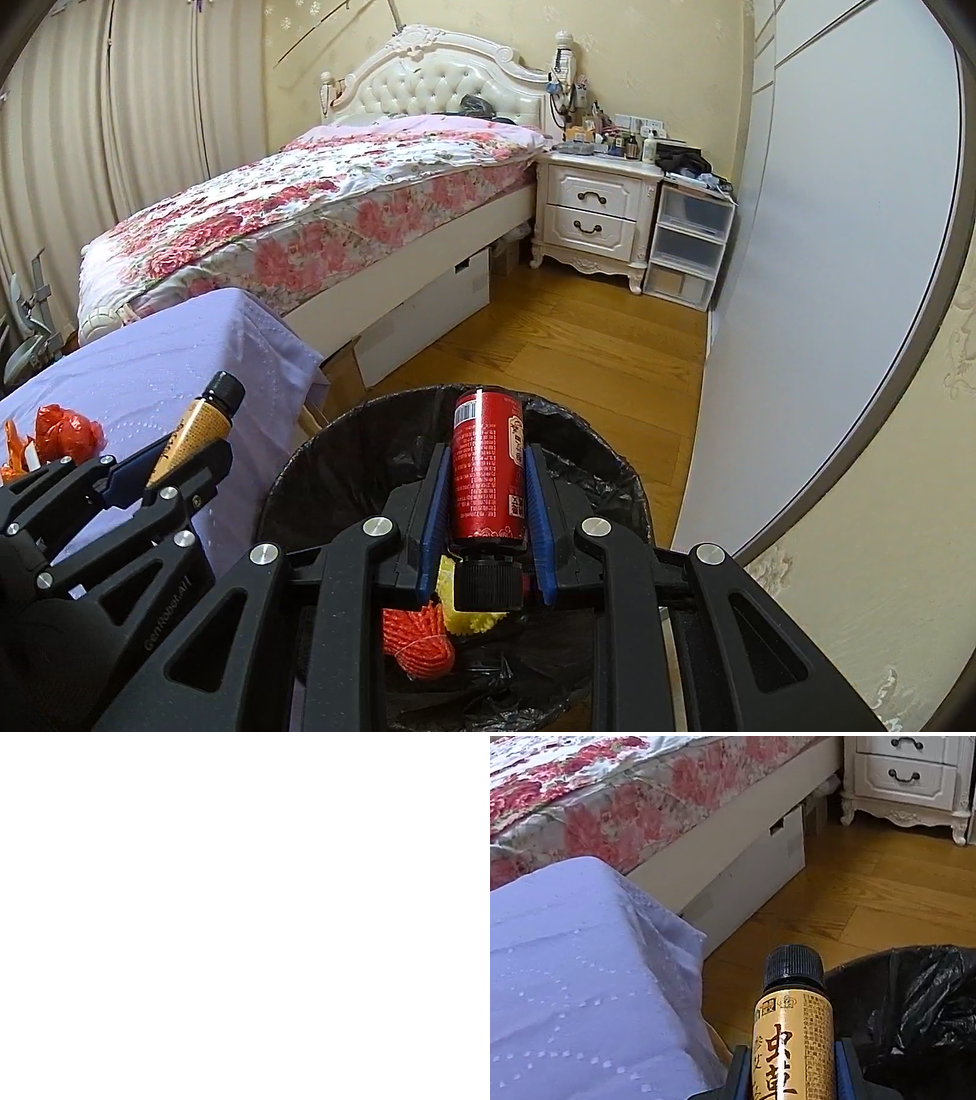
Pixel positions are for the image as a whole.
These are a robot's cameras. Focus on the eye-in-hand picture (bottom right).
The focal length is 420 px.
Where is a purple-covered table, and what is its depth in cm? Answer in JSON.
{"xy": [528, 987], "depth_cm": 20.1}
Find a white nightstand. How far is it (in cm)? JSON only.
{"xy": [913, 763], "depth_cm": 143.4}
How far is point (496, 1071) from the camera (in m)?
0.159
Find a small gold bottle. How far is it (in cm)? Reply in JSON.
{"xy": [792, 1076], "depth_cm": 10.0}
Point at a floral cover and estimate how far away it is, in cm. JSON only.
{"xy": [596, 790], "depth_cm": 60.7}
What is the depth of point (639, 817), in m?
0.714
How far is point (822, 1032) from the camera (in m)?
0.112
